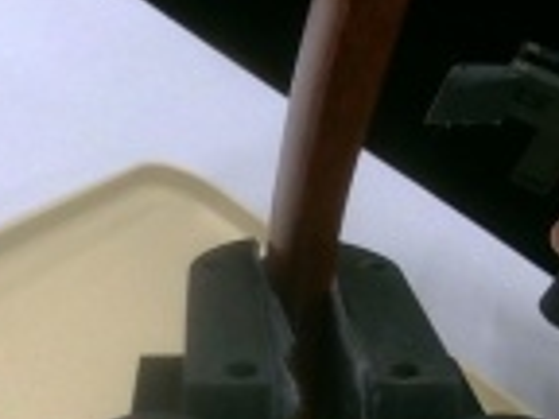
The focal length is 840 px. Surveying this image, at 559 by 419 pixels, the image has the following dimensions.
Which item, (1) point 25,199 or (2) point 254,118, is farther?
(2) point 254,118

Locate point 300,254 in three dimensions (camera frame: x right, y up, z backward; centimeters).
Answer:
(0.2, -0.5, -9.2)

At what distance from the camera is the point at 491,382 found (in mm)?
422

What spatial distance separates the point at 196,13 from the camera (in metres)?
1.345

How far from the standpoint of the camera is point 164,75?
1.723 ft

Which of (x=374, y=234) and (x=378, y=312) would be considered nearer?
(x=378, y=312)

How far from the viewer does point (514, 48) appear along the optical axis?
1199mm

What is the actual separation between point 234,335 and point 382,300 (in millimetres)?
18

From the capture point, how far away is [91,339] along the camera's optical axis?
0.282 m

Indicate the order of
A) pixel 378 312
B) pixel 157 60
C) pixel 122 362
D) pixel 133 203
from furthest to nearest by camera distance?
pixel 157 60 > pixel 133 203 > pixel 122 362 > pixel 378 312

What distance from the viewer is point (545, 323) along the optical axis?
0.520m

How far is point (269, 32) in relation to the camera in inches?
51.66

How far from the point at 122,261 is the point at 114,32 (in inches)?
10.02

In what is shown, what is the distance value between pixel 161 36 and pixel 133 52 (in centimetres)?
5.4

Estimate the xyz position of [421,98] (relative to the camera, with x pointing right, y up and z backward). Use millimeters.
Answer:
(202, 159, -1258)

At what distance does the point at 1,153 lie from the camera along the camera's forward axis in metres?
0.352

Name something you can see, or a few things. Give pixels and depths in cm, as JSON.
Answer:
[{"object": "handle", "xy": [335, 87], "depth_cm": 8.4}]

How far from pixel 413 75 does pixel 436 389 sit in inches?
47.48
